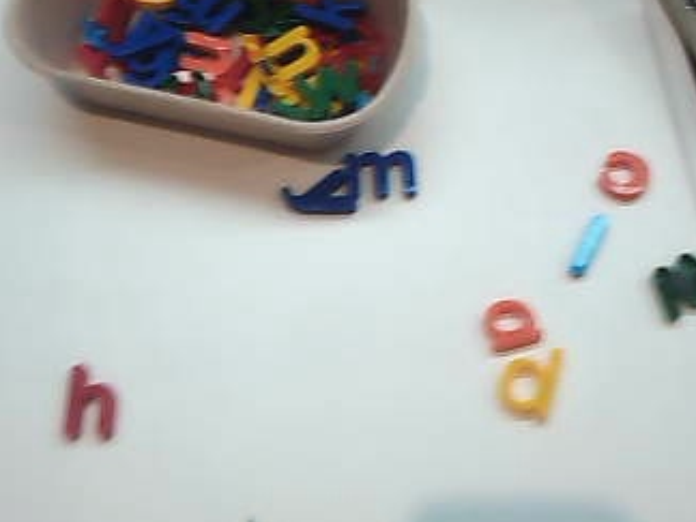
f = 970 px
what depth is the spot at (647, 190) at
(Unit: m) 0.460 m.
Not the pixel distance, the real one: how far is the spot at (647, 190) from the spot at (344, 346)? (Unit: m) 0.162 m.
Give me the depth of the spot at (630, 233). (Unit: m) 0.451 m.
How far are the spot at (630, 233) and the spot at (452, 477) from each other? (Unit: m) 0.141 m.
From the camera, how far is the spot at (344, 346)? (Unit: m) 0.432 m.
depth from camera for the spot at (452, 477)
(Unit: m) 0.408 m.
